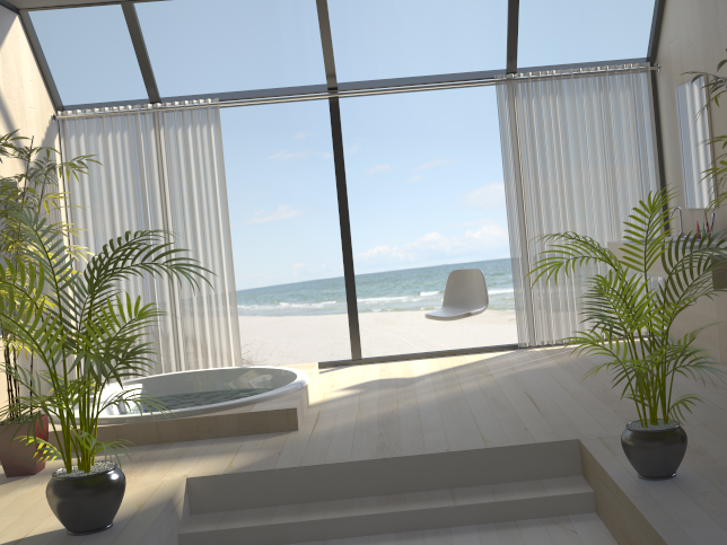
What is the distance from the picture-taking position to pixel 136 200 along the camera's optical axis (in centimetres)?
753

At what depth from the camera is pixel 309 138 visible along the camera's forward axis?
58.3ft

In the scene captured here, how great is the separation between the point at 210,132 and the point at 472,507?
4.03 meters

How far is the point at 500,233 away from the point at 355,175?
280 cm

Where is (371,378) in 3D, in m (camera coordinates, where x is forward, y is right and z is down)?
(7.00, 0.06, 0.73)

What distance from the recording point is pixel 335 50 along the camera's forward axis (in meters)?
17.7

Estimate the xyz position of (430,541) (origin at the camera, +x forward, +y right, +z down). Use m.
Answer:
(4.30, 0.29, 1.14)

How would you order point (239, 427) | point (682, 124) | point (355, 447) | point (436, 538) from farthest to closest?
point (682, 124)
point (239, 427)
point (355, 447)
point (436, 538)

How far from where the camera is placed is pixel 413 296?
59.0ft

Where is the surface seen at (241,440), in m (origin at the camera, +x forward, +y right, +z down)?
(5.42, -0.65, 0.89)

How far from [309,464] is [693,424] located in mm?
1830

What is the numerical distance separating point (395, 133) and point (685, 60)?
11.2 meters

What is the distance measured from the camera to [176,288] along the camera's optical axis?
7.62m

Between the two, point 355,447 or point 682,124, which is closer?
point 355,447

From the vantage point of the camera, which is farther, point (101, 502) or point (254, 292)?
point (254, 292)

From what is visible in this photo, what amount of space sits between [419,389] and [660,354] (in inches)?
112

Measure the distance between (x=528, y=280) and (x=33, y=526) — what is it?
4299mm

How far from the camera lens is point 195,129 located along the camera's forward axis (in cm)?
750

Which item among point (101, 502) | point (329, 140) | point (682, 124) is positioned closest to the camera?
point (101, 502)

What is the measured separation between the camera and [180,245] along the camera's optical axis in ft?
24.9

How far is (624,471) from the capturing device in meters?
4.07

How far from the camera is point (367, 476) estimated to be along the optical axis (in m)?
4.71

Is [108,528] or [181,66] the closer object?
[108,528]
